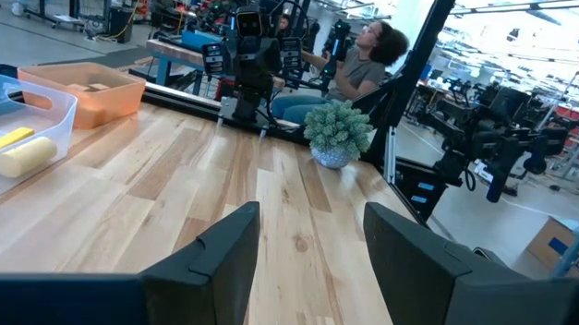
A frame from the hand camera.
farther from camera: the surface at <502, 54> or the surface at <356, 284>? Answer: the surface at <502, 54>
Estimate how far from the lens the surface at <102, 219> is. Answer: 330 millimetres
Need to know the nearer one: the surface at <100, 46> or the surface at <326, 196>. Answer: the surface at <326, 196>
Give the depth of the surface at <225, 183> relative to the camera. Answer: 486 millimetres
